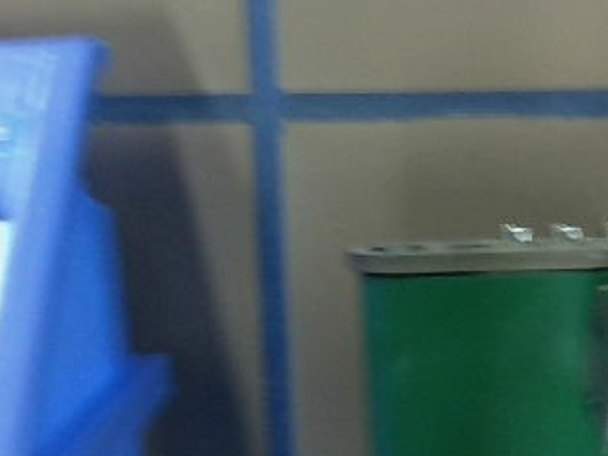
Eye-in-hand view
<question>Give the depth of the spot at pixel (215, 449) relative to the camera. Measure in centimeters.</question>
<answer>About 36.2 cm.</answer>
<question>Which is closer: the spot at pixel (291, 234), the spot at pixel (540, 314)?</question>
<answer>The spot at pixel (540, 314).</answer>
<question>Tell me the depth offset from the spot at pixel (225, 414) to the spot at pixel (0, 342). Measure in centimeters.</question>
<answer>About -10.0 cm.</answer>
